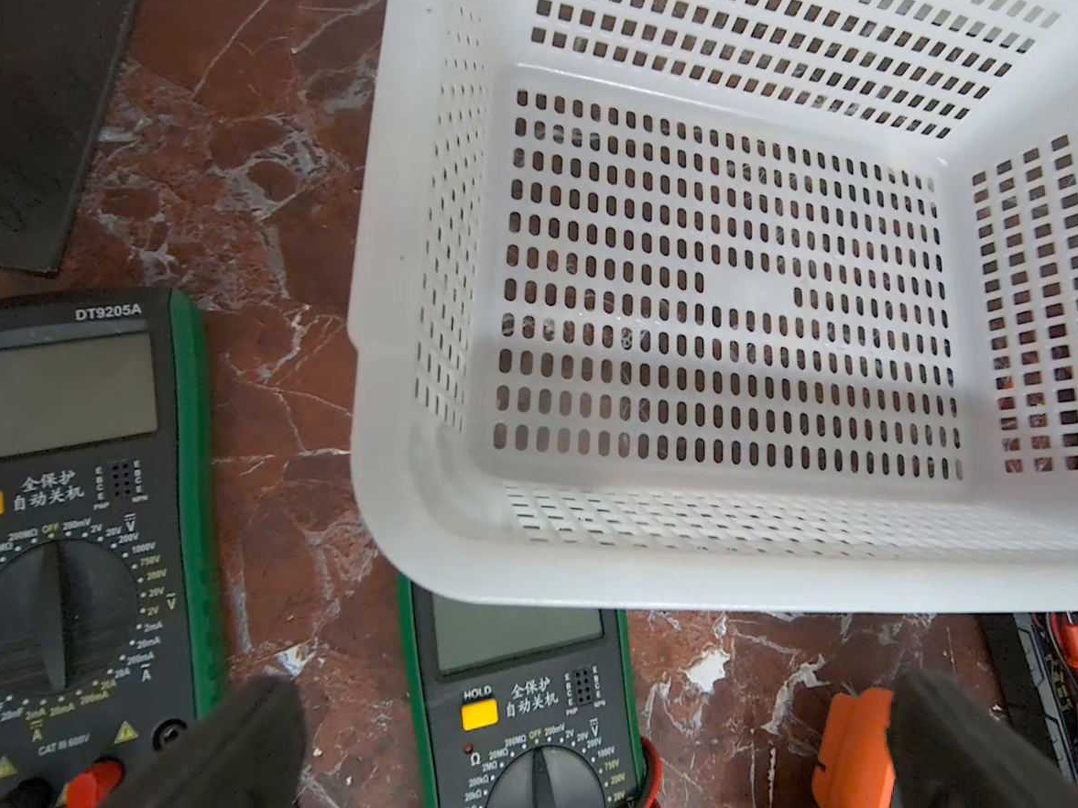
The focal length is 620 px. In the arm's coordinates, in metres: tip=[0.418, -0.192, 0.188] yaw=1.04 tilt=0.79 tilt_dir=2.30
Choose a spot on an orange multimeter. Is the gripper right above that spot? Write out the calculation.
Orange multimeter: pixel (857, 762)
Spot straight below the gripper: (481, 608)
Error right in the picture ≈ 0.149 m
Error up in the picture ≈ -0.056 m
Picture right, in the arm's axes = (cos(yaw), sin(yaw)) = (cos(1.04), sin(1.04)) = (0.506, 0.862)
Picture up, in the arm's axes = (-sin(yaw), cos(yaw)) = (-0.862, 0.506)
Move = error right × picture right + error up × picture up = 0.149 × (0.506, 0.862) + (-0.056) × (-0.862, 0.506) = (0.124, 0.100) m
New position = tip + move = (0.418, -0.192) + (0.124, 0.100) = (0.542, -0.092) m
Length of the move = √(0.124² + 0.100²) = 0.159 m
Lined up (within 0.02 m)? 0.159 ≥ 0.02, so no
